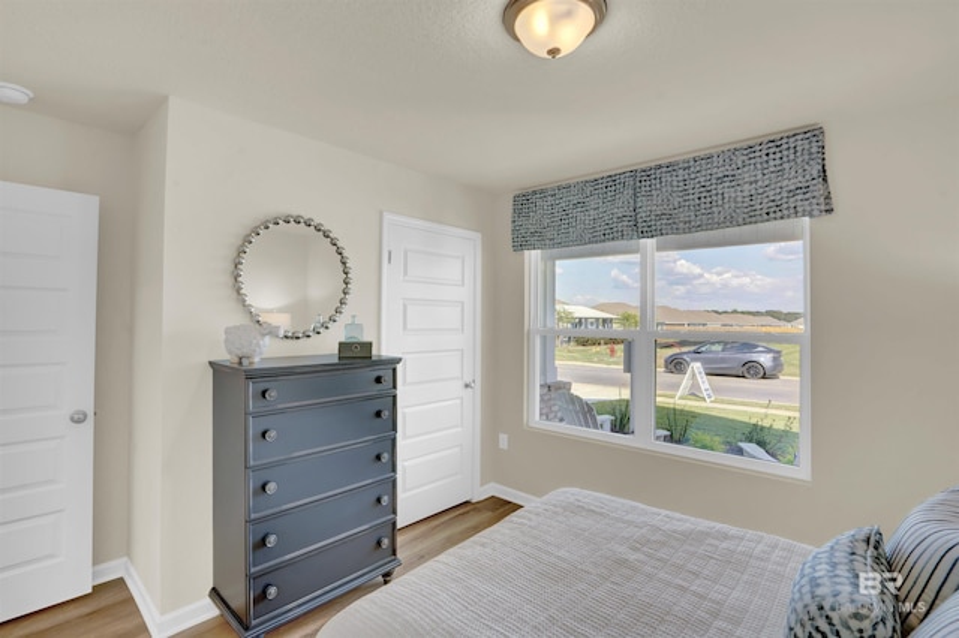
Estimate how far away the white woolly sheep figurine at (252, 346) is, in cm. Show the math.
Edge pixels: (223, 332), (282, 332)
True size ≈ 26.6 cm
Size in pixels = 282 - 223 = 59 px
Focal length ≈ 470 px
Distance from the camera = focal length * true size / size in pixels = 470 * 26.6 / 59 = 211.9 cm
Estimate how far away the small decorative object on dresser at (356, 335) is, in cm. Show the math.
Edge pixels: (353, 315), (353, 359)
True size ≈ 23.8 cm
Size in pixels = 359 - 315 = 44 px
Distance from the camera = focal length * true size / size in pixels = 470 * 23.8 / 44 = 254.2 cm
